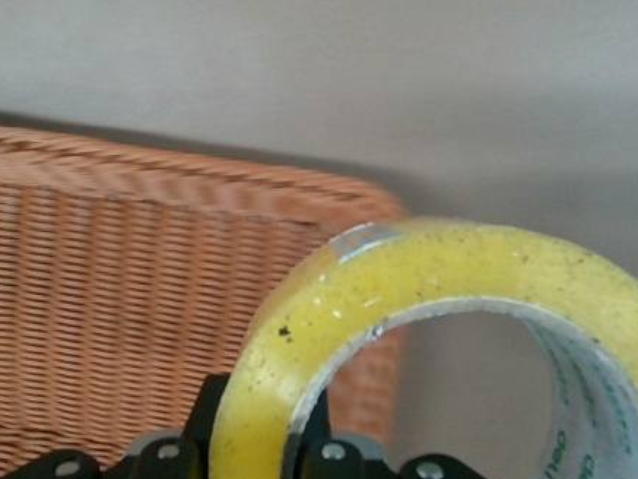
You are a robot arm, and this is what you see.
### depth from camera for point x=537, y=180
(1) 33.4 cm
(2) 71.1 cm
1

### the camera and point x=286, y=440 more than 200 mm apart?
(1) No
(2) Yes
1

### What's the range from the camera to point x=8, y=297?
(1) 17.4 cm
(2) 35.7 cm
2

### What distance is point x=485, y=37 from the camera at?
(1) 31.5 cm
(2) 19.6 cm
1

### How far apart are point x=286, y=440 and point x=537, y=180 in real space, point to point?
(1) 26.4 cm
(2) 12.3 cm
1

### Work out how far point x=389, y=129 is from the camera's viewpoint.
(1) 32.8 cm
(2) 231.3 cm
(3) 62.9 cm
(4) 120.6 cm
1

